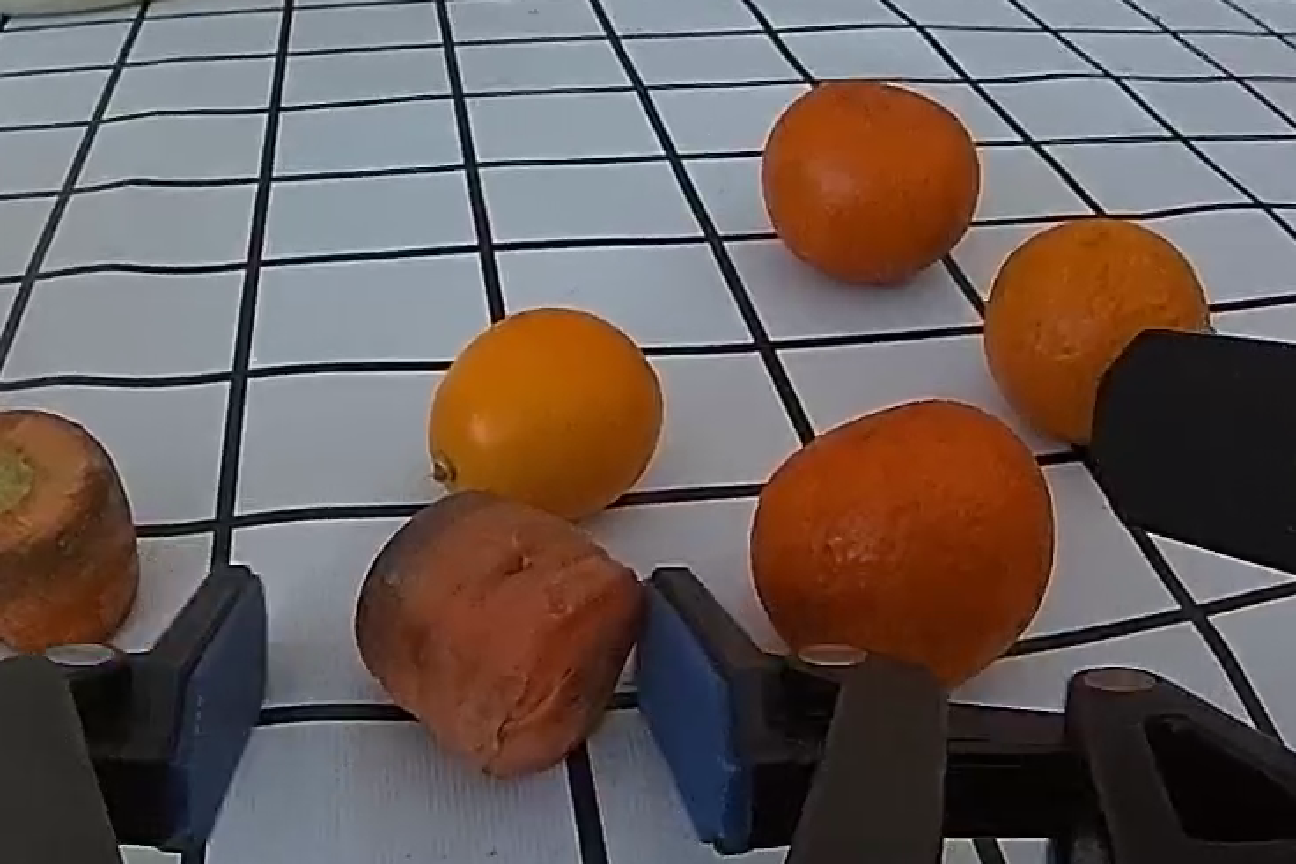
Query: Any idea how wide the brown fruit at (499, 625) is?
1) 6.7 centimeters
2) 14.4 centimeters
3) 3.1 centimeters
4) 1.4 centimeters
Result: 3)
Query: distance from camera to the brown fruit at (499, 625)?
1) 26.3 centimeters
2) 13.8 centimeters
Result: 2)
